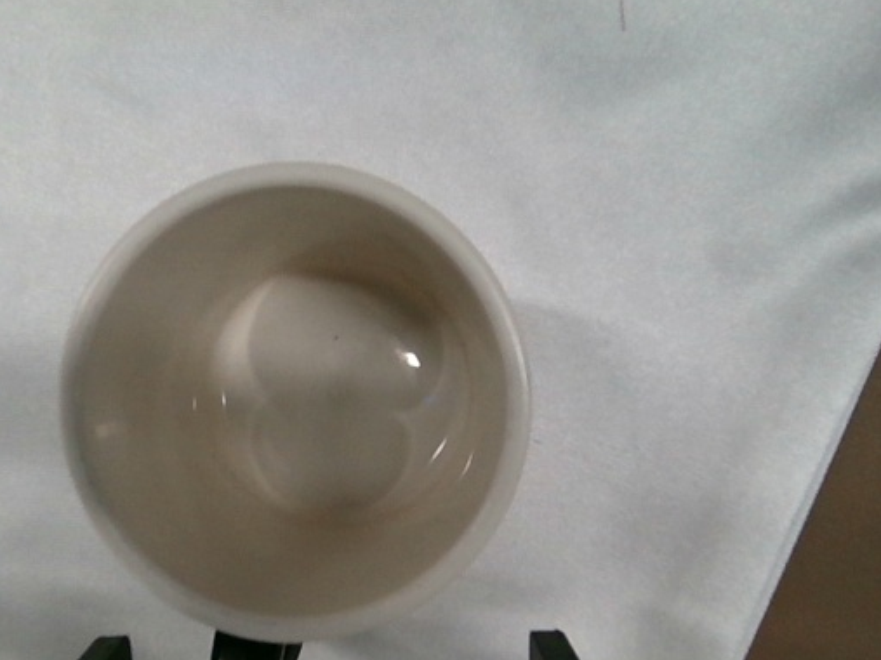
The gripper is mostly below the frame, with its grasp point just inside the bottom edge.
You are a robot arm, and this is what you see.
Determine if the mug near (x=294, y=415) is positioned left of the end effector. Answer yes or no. yes
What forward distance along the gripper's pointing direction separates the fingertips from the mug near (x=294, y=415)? About 5.7 cm.
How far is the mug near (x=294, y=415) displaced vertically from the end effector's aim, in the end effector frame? Approximately 4.8 cm up.
